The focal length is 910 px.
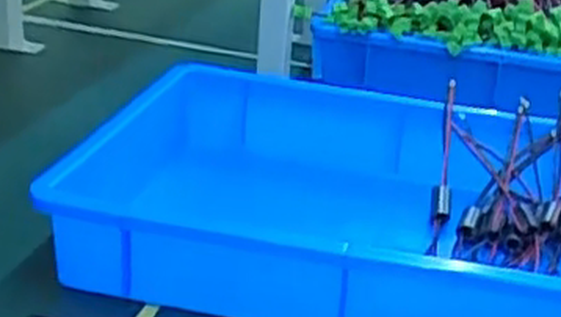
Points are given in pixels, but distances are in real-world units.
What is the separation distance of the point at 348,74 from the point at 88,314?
41.0 centimetres

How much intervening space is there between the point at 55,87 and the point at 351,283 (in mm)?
527

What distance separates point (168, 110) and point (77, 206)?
198 millimetres

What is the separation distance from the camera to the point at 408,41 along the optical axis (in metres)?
0.912

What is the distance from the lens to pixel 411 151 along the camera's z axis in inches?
31.15

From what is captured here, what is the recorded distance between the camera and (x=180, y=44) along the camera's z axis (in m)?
1.031

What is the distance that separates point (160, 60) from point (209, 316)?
48.4 cm

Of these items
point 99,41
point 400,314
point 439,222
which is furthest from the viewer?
point 99,41

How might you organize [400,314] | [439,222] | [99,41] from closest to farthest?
[400,314], [439,222], [99,41]

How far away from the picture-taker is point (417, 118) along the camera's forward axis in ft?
2.530

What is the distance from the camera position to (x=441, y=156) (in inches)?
31.20

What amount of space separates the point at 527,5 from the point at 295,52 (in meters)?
0.270

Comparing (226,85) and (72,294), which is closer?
(72,294)

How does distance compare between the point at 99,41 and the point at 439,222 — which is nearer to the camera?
the point at 439,222

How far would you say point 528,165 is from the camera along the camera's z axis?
0.760m

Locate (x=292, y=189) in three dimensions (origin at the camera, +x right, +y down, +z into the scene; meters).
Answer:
(0.011, 0.026, 0.786)

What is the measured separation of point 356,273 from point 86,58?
557mm

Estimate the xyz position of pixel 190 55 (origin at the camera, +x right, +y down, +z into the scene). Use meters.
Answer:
(-0.100, -0.116, 1.036)

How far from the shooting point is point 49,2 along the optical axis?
106.7 centimetres

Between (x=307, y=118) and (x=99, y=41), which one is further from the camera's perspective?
(x=99, y=41)

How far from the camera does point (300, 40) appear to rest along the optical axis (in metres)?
1.026

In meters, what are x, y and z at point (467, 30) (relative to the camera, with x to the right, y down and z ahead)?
(0.196, -0.134, 0.931)

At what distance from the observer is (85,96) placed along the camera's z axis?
39.03 inches
